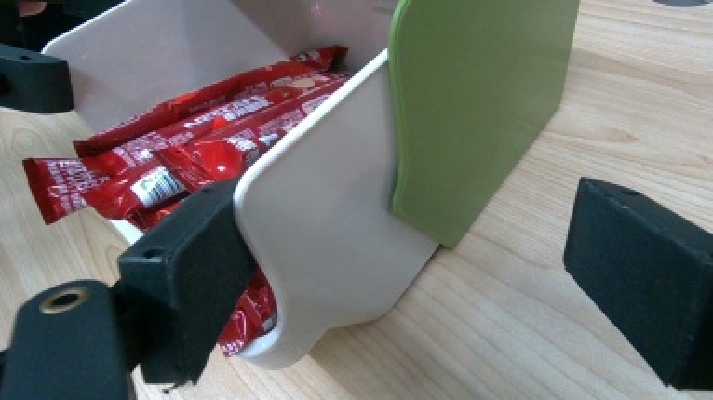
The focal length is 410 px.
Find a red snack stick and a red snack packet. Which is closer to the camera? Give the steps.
Red snack stick: pixel (248, 84), depth ~ 19.6 cm
Red snack packet: pixel (254, 317), depth ~ 10.5 cm
Compare the depths: 10.5 < 19.6
Closer to the camera: red snack packet
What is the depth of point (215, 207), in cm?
7.4
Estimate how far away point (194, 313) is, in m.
0.066
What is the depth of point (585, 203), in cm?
9.1
